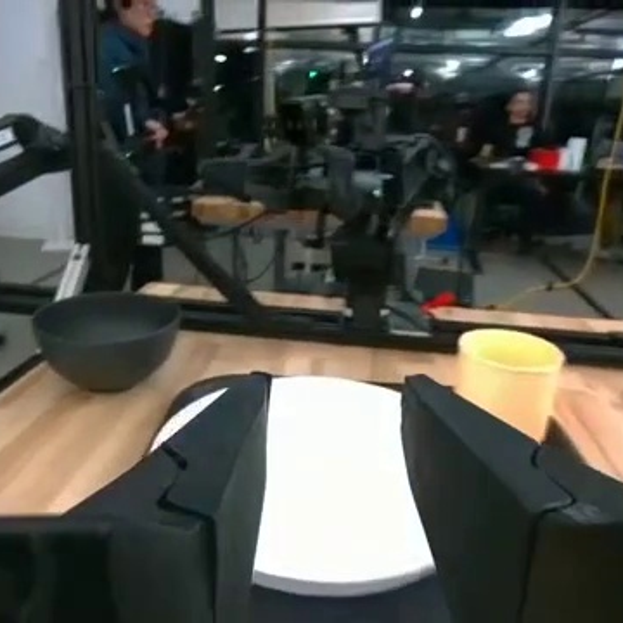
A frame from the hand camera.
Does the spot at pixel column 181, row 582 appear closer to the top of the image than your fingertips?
no
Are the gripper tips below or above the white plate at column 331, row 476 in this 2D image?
above
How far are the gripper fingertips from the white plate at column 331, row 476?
364 mm
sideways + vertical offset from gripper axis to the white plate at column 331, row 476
right by 21 mm; down by 229 mm
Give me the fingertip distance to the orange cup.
410 mm
